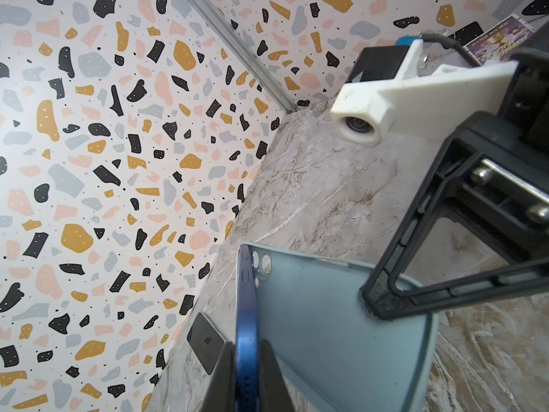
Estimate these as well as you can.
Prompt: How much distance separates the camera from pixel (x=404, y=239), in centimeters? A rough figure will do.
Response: 12 cm

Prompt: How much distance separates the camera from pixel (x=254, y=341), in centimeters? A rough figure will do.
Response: 8 cm

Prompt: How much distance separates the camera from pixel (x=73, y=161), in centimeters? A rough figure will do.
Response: 49 cm

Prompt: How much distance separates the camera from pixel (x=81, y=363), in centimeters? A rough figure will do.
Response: 50 cm

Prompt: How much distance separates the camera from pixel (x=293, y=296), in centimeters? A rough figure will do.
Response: 15 cm

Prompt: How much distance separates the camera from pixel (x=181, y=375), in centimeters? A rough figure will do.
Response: 53 cm

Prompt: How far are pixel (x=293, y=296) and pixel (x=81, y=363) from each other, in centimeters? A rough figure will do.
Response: 65 cm

